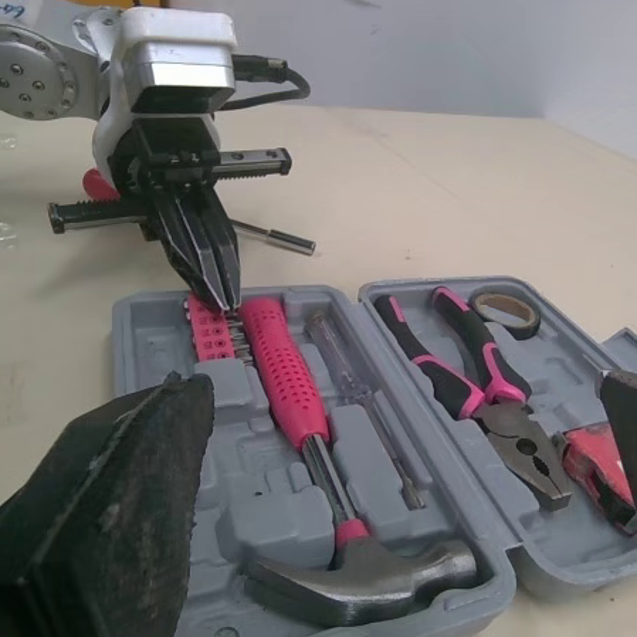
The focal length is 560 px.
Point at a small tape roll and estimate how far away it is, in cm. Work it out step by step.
Pixel: (517, 315)
Endpoints: (478, 294), (537, 328)
Span in pixels = √((537 − 478)² + (328 − 294)²) = 68 px
Real span ≈ 4.2 cm
Depth = focal length × real span / span in pixels = 560 × 4.2 / 68 = 34.6 cm
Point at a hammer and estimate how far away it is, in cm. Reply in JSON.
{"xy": [375, 585], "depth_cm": 17.3}
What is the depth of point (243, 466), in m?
0.213
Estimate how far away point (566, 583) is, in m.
0.188
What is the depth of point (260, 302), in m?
0.290
